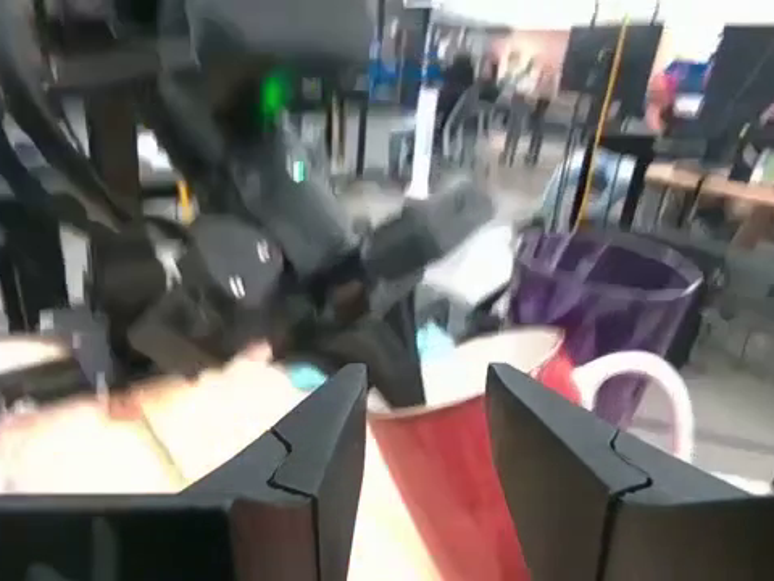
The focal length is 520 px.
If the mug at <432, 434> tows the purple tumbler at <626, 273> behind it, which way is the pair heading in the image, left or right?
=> left
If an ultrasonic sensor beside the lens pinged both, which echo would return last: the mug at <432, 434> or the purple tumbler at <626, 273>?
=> the purple tumbler
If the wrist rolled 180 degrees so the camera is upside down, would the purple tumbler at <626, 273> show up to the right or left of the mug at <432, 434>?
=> left
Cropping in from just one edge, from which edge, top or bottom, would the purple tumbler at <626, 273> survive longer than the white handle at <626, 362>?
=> bottom
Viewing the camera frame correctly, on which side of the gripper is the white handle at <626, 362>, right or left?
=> right
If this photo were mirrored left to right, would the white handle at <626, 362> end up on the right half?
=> no
